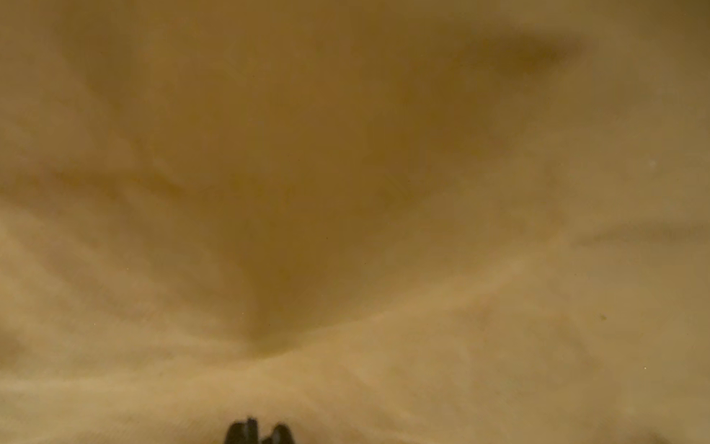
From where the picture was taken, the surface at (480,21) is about 8.5cm away.
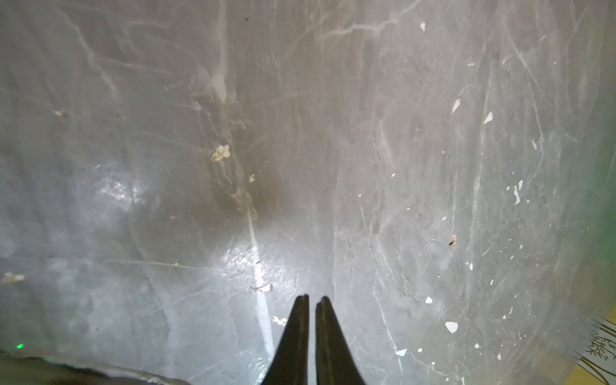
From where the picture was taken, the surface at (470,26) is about 15.2cm away.
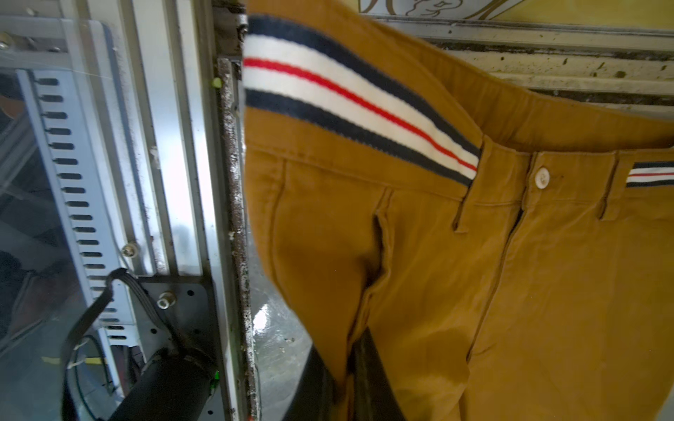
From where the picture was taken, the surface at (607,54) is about 21.8cm away.
